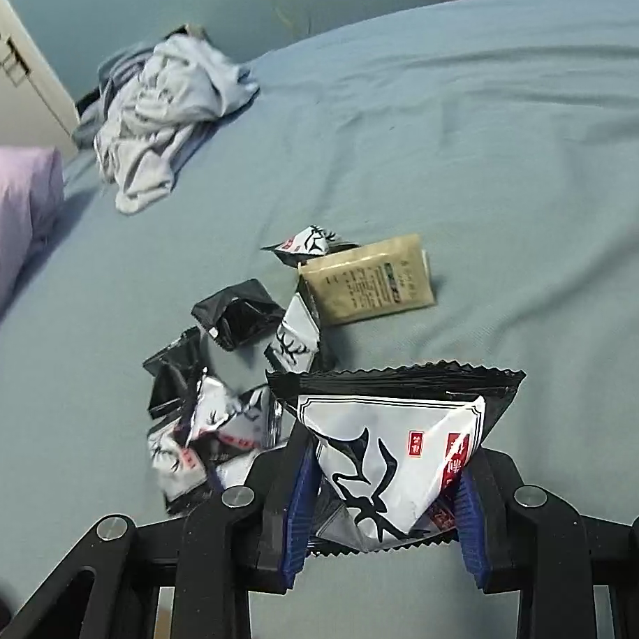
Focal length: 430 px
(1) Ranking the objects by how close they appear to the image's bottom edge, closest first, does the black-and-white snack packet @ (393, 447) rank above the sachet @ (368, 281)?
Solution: Yes.
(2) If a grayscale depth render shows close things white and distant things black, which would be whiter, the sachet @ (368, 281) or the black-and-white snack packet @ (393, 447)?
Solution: The black-and-white snack packet.
